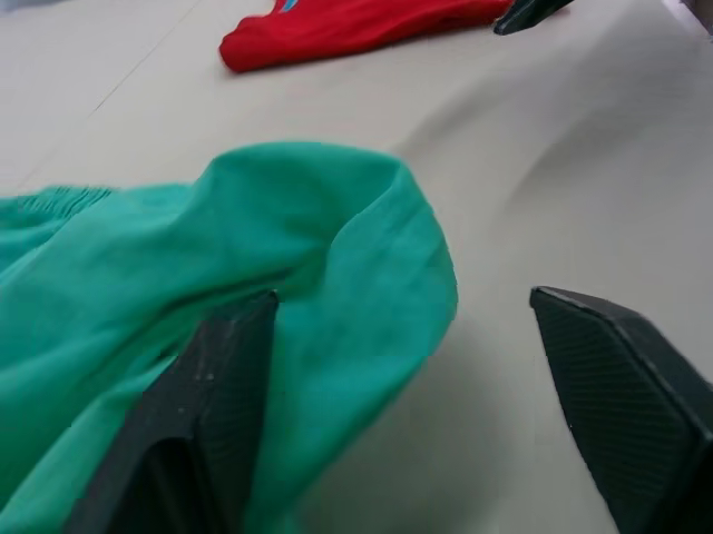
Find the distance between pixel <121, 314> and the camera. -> Looks like 0.098 m.
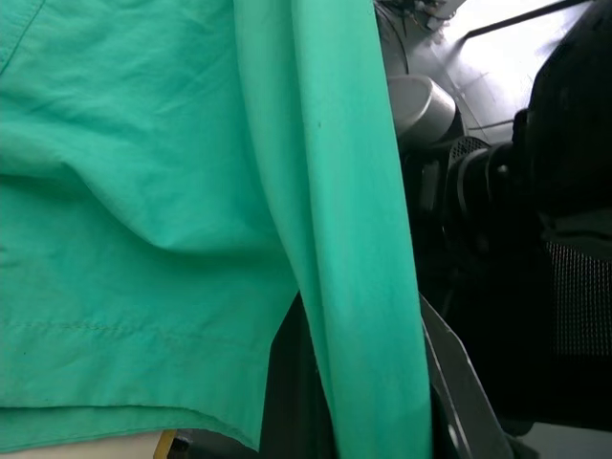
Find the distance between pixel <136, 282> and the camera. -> Looks like 0.107 m.
